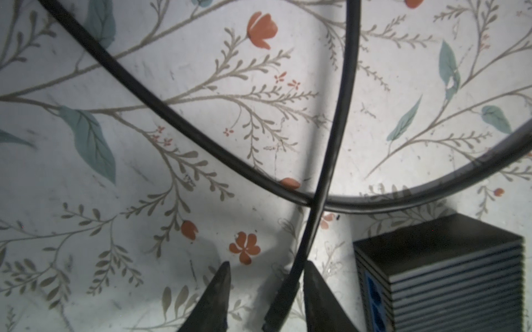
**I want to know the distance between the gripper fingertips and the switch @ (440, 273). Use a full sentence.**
The gap between the jaw tips and the switch @ (440, 273) is about 7.8 centimeters.

